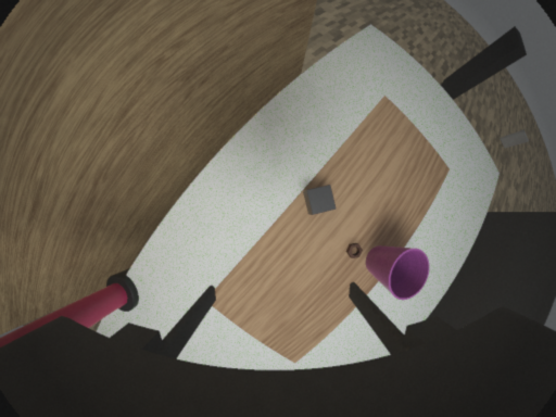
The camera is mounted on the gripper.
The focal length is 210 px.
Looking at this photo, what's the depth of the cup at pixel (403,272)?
Approx. 31.8 cm
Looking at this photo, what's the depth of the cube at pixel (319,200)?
Approx. 32.6 cm
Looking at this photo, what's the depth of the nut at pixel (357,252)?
Approx. 36.1 cm
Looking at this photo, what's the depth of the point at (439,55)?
Approx. 124.8 cm
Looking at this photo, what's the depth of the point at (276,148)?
Approx. 36.9 cm
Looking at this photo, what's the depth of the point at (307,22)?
Approx. 50.4 cm
